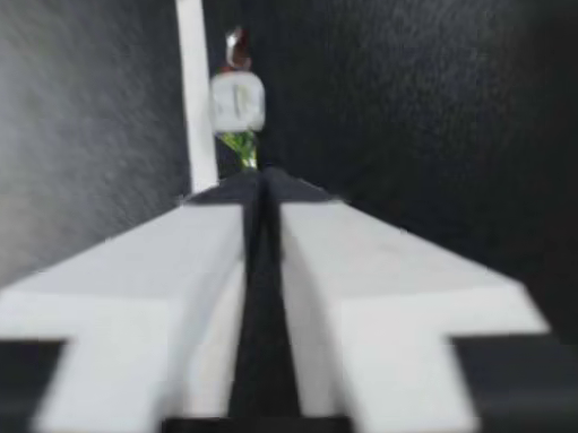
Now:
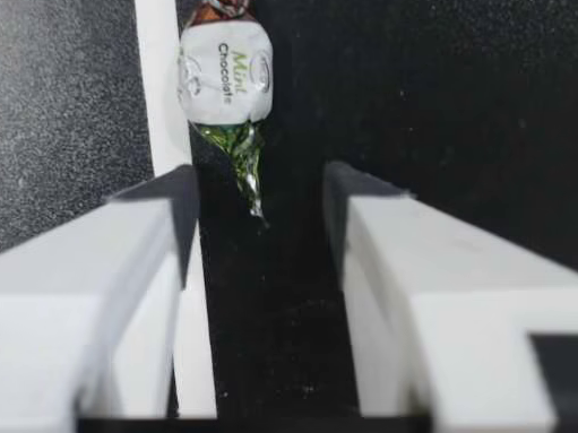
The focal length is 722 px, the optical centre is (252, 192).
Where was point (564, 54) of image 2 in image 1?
[432, 79]
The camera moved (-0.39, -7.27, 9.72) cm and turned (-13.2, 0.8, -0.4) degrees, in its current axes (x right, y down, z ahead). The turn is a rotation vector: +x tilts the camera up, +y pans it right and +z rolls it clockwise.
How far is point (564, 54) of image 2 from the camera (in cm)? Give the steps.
In image 1: (432, 79)
Lens distortion: small
Corrected for the turn = (432, 79) rotated by (13.2, -0.8, 0.4) degrees = (434, -99)
Parallax in y = -99 - 54 = -153 px
Pixels from centre = -99 - 192 = -291 px
Depth = (focal length × move down - pixels from centre × move ahead) / parallax = (722 × (-7.27) - (-291) × 9.72) / (-153) = (-5248.94 - (-2828.52)) / (-153) = -2420.42 / (-153) = 15.8 cm
